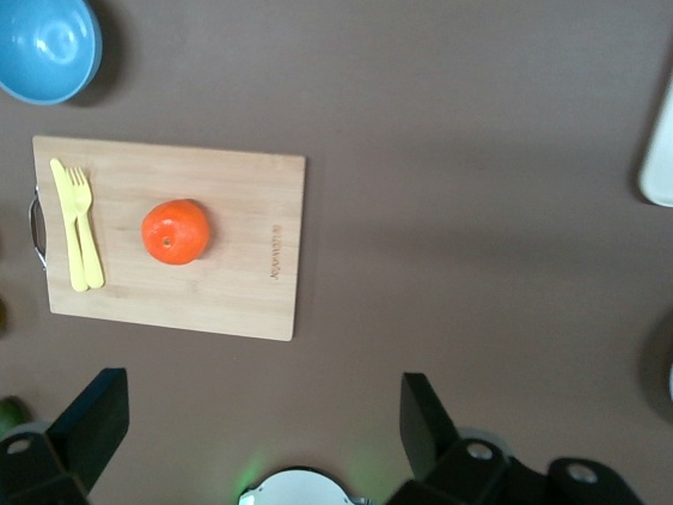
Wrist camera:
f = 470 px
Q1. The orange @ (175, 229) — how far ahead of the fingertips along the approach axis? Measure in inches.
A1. Around 13.9 in

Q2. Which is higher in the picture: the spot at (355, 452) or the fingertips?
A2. The fingertips

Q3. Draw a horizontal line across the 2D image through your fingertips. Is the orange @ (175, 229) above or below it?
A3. Above

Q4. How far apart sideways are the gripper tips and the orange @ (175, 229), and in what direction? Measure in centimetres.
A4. 12.2 cm left

